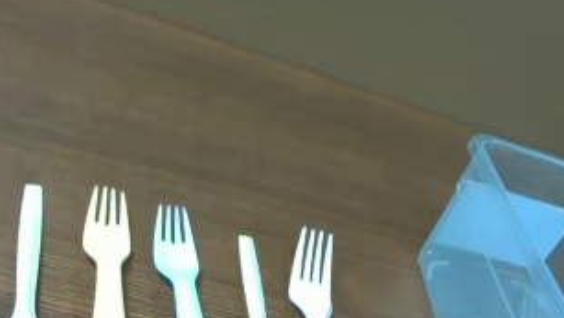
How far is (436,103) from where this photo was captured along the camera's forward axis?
25.30 inches

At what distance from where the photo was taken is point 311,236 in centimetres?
40.4

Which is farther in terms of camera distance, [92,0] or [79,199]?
[92,0]

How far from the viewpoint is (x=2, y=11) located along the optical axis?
50.2 centimetres

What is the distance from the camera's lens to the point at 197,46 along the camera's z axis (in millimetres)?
581

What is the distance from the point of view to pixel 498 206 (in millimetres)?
338

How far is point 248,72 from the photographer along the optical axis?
1.892ft

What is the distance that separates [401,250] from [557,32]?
310 millimetres

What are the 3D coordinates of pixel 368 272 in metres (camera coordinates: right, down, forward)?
(0.057, 0.076, 0.396)

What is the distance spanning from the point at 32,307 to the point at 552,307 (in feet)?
0.80

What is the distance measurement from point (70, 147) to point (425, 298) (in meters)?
0.26

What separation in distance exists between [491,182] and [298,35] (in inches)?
11.86

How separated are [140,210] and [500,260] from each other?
21.2 centimetres

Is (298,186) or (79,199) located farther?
(298,186)

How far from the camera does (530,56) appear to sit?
1.998 feet

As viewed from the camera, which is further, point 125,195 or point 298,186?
point 298,186

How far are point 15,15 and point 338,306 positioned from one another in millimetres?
362

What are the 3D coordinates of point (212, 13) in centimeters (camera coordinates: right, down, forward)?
(-6.8, -14.0, 58.6)

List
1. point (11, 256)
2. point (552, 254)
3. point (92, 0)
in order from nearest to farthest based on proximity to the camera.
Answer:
point (11, 256) → point (552, 254) → point (92, 0)

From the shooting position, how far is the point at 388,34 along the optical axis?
59.7 centimetres

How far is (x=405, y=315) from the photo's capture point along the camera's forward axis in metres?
0.38

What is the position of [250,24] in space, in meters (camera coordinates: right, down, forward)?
(-0.031, -0.131, 0.592)

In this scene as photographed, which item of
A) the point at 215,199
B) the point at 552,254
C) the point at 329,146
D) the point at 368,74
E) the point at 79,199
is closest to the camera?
the point at 79,199
